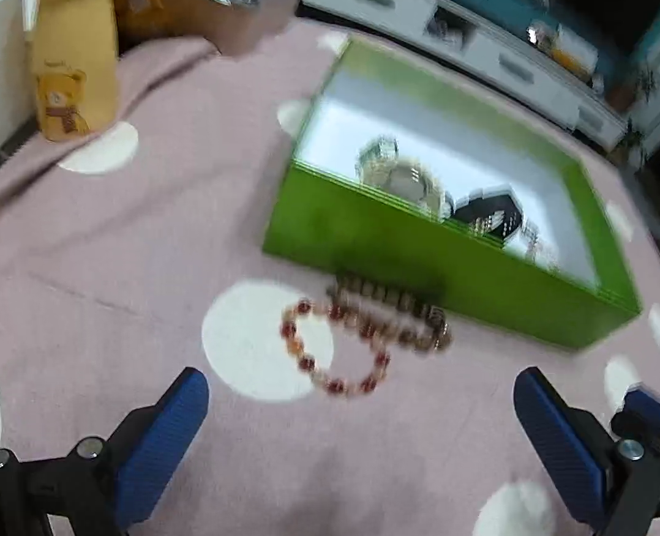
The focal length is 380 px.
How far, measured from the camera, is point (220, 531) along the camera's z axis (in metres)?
0.137

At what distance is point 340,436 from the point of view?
183 mm

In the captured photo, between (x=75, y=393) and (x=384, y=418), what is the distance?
16.5 cm

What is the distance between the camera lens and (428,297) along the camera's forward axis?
0.240 m

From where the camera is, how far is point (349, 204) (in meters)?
0.188

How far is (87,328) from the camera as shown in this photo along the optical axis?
0.168 m

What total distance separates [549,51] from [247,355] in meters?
2.339

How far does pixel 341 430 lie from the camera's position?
0.185 meters

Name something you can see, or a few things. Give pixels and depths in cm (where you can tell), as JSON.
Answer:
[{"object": "red bracelet", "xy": [337, 349]}, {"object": "green box", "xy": [420, 254], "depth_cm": 20.9}, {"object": "yellow bottle", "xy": [74, 52], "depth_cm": 17.7}, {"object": "pink dotted cloth", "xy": [84, 273], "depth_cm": 18.2}]

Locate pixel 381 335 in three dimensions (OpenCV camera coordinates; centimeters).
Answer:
(3.1, 4.1, 22.4)

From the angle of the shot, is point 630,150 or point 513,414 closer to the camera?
point 513,414

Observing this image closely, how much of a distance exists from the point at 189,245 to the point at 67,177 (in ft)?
0.358

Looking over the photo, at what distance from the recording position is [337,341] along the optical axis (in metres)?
0.214

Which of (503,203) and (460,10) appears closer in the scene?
(503,203)

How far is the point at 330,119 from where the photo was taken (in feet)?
1.095

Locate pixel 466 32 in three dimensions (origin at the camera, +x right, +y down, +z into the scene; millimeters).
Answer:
(675, -1212, 1558)

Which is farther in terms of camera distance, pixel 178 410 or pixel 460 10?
pixel 460 10

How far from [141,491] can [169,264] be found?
0.156m
